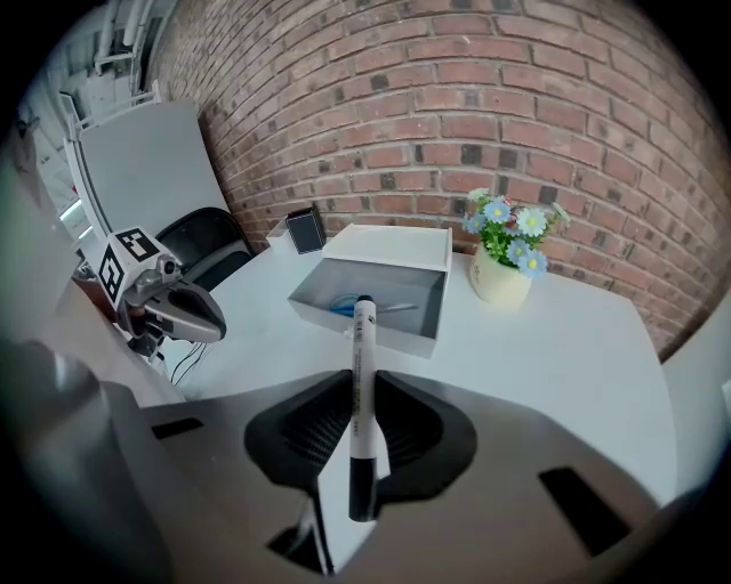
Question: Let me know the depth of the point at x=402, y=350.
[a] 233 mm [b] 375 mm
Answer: [a] 233 mm

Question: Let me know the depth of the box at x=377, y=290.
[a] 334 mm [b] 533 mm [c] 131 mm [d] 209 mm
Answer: [a] 334 mm

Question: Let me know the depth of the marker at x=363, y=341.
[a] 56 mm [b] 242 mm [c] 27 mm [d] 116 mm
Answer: [d] 116 mm

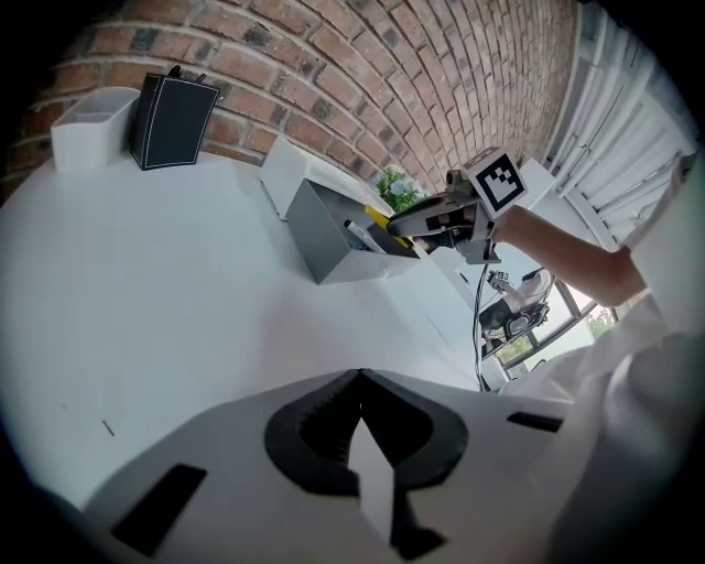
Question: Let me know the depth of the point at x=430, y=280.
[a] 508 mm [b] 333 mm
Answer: [a] 508 mm

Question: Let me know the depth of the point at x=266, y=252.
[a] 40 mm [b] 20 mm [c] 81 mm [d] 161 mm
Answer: [d] 161 mm

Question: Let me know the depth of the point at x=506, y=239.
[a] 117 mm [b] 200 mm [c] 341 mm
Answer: [b] 200 mm

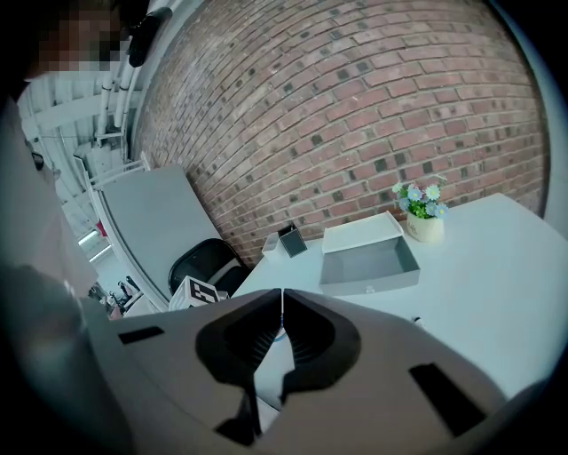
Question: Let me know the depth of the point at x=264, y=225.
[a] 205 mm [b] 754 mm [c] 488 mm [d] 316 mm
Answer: [b] 754 mm

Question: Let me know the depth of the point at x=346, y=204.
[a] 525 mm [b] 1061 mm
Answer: [a] 525 mm

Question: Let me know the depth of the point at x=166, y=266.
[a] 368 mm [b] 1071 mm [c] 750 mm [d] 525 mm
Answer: [d] 525 mm

